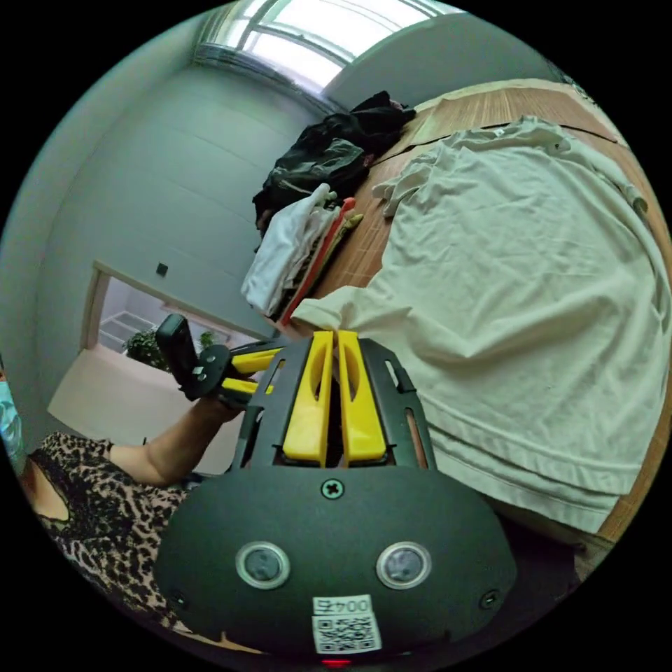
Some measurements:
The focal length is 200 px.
<question>Estimate the real-world distance between the surface at (266, 428) and the surface at (488, 395).</question>
<answer>~7.8 inches</answer>
<question>how far away is the surface at (463, 255) from the camera in this shot</question>
<answer>~9.0 inches</answer>
<question>How far is the surface at (491, 465) from the surface at (412, 192)?</question>
<answer>~19.2 inches</answer>
